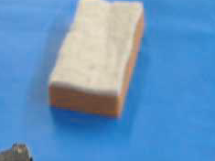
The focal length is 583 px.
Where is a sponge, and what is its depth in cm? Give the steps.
Pixel: (99, 57)
Opposite edges: (61, 45), (134, 65)
Apparent size = √((134 - 61)² + (65 - 45)²) = 76 px
Real size ≈ 6.1 cm
Distance from the camera = focal length × real size / apparent size = 583 × 6.1 / 76 = 46.8 cm
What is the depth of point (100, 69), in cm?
44.4
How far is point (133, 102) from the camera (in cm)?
46.1
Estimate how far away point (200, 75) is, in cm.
48.2
